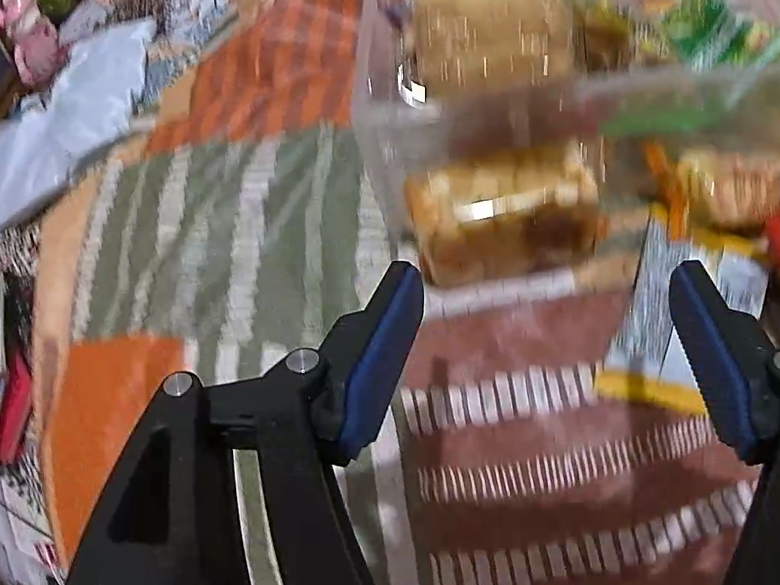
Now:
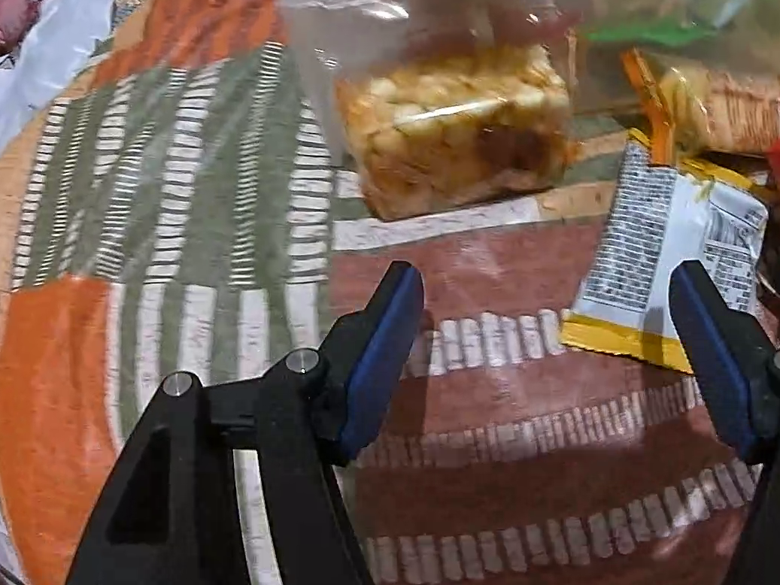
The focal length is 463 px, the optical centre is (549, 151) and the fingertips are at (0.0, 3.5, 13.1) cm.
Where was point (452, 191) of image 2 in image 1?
[500, 266]
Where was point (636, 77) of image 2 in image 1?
[656, 164]
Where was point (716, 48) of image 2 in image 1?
[727, 124]
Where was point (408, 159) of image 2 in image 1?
[465, 243]
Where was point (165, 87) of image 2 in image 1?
[224, 161]
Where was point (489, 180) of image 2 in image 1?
[531, 256]
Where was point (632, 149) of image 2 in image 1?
[653, 226]
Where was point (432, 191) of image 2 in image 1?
[483, 266]
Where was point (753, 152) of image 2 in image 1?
[756, 225]
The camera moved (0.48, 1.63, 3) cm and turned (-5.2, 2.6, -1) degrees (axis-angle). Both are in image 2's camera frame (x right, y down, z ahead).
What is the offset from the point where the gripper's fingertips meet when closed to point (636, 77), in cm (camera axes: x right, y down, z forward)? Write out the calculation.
Match in image 1: (656, 164)
Lens distortion: small
Corrected for the turn = (656, 164) rotated by (5.2, -2.6, 1) degrees = (634, 124)
Disparity in y = 124 - 77 = 47 px
Pixels from centre = 124 - 151 = -27 px
Depth = (focal length * move down - pixels from centre * move ahead) / disparity = (463 * 1.63 - (-27) * 3) / 47 = (754.69 - (-81)) / 47 = 835.69 / 47 = 17.8 cm
Right of the camera = (x - centre x) * depth / focal length = (636 - 549) * 17.8 / 463 = 3.3 cm
Down from the camera = (y - centre y) * depth / focal length = (77 - 151) * 17.8 / 463 = -2.8 cm
From the fingertips = (right, down, depth) - fingertips = (3.3, -2.8, 17.8) - (0.0, 3.5, 13.1) = (3.3, -6.3, 4.7) cm
Between the fingers? no
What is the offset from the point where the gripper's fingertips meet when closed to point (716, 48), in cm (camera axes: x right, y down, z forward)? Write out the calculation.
Match in image 1: (727, 124)
Lens distortion: too large to triangulate
Depth ~ 19.4 cm
Right of the camera ~ 7.5 cm
Down from the camera ~ -4.6 cm
From the fingertips = (right, down, depth) - fingertips = (7.5, -4.6, 19.4) - (0.0, 3.5, 13.1) = (7.5, -8.1, 6.3) cm
Between the fingers? no
